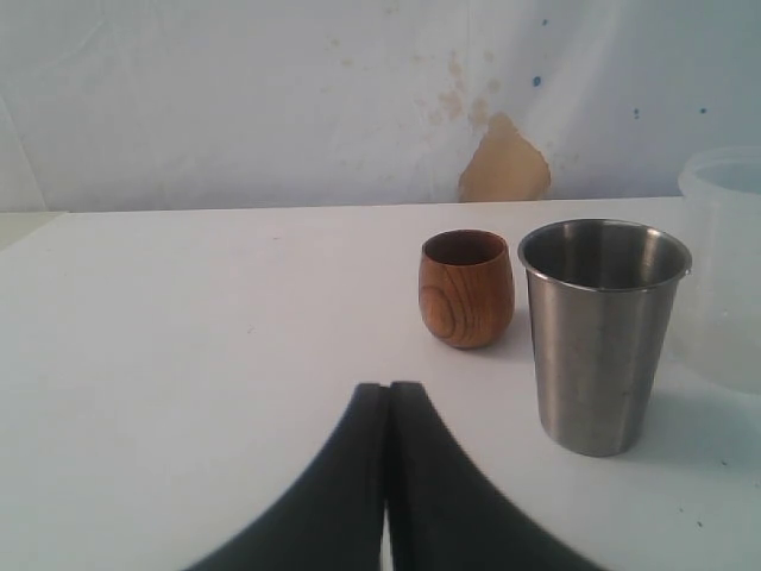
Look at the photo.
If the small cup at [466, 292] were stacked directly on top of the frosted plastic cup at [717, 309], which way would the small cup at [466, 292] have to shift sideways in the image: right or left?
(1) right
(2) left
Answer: (1)
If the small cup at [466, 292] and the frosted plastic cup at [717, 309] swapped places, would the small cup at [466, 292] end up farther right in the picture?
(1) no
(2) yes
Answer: (2)
